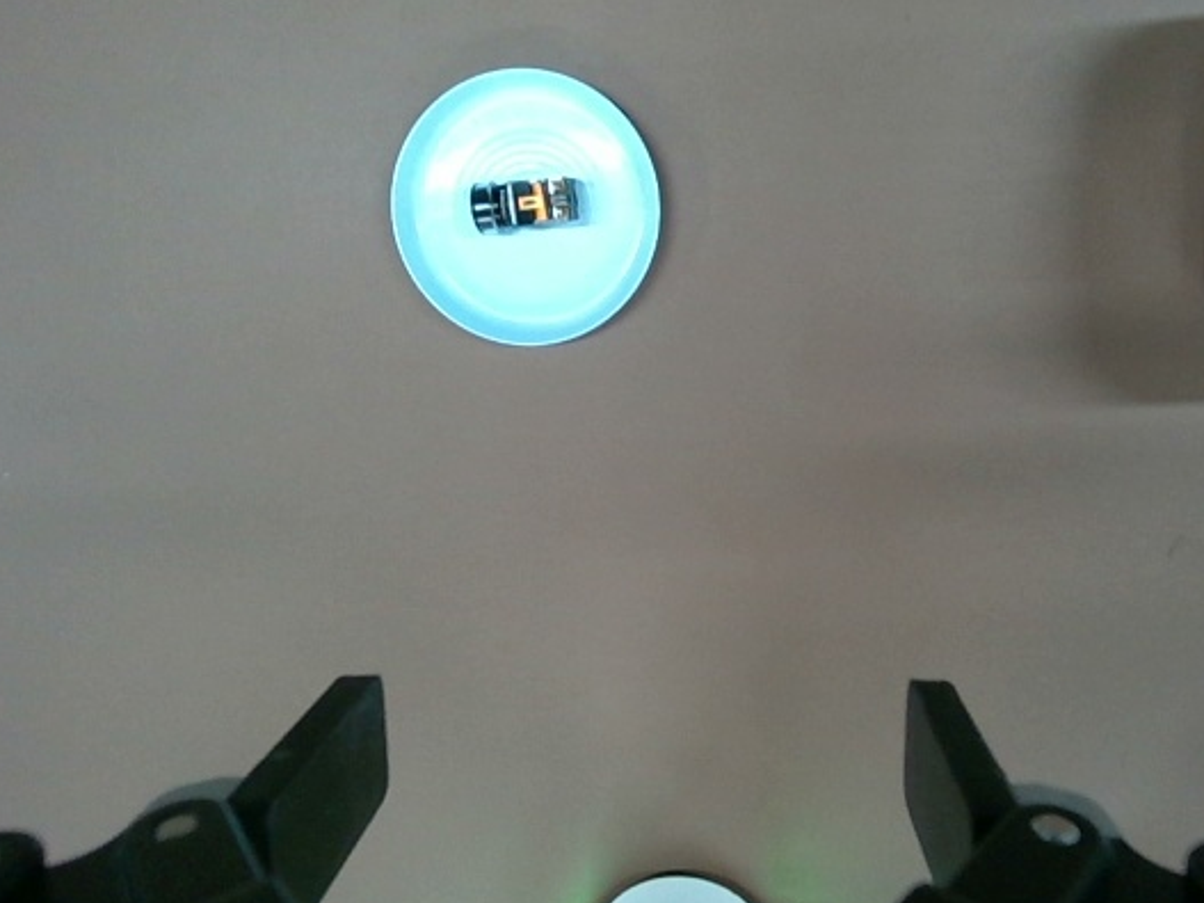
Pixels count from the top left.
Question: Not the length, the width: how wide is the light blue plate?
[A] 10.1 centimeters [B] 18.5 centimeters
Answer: [B]

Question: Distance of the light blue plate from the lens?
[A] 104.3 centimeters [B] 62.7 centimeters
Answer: [B]

